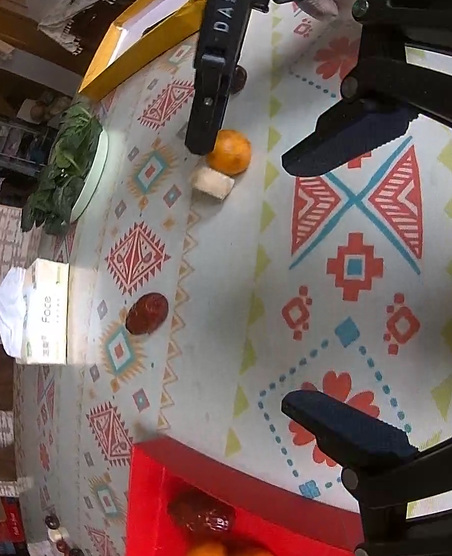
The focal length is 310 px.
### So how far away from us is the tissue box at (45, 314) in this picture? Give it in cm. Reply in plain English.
Looks like 33.6 centimetres.

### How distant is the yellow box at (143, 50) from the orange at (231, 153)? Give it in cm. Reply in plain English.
Approximately 29.8 centimetres.

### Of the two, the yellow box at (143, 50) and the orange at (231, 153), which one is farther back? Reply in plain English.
The yellow box lies farther out.

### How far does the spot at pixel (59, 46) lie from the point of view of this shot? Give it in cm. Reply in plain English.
The spot at pixel (59, 46) sits about 173.3 centimetres away.

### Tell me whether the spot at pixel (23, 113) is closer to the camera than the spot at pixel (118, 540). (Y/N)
N

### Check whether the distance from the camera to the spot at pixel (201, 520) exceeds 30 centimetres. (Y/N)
N

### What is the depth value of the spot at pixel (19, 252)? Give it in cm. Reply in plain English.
74.1 centimetres from the camera.

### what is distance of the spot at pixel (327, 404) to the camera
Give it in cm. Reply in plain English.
9.6 centimetres, roughly.

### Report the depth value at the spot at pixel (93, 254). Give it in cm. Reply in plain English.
I'd estimate 34.5 centimetres.

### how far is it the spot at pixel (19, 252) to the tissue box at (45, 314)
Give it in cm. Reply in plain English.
Looks like 56.1 centimetres.

